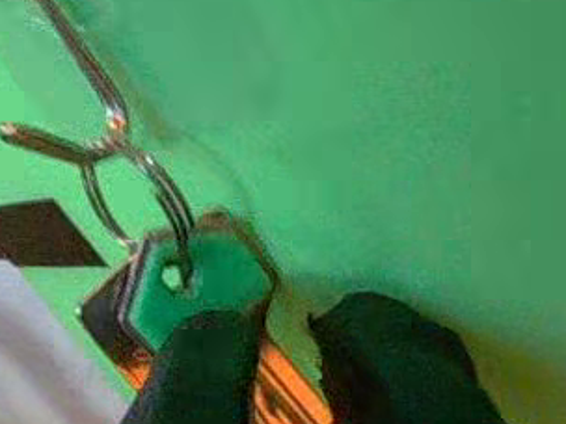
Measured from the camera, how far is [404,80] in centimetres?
7.1

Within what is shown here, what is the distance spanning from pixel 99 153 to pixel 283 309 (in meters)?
0.04

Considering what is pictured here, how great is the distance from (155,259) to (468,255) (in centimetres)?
4.6

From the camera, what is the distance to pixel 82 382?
0.23 meters

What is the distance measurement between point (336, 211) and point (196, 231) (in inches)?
1.05

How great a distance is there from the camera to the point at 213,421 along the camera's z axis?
0.229 ft

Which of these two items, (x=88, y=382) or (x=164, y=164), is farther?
(x=88, y=382)

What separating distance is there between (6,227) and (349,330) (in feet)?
0.35

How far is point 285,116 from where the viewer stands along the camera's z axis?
84mm

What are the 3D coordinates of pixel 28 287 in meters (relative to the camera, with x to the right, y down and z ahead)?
(-0.068, 0.020, 0.196)

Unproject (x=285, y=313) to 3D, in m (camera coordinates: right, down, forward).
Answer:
(0.000, 0.016, 0.118)

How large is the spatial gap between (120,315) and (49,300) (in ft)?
0.29

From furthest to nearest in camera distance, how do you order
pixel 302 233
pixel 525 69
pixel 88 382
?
pixel 88 382 → pixel 302 233 → pixel 525 69

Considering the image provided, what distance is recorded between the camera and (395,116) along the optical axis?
2.95 inches

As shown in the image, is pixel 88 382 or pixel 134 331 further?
pixel 88 382

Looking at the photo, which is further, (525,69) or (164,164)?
(164,164)

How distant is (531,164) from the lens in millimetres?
69

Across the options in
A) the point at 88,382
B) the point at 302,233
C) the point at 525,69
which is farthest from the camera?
the point at 88,382

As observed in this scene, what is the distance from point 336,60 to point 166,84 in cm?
2.7

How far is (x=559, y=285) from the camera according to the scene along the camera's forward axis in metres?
0.08

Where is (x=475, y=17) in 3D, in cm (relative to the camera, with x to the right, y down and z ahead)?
(1.6, -1.6, 6.3)

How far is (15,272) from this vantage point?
194 mm

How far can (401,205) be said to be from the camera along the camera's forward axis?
83mm
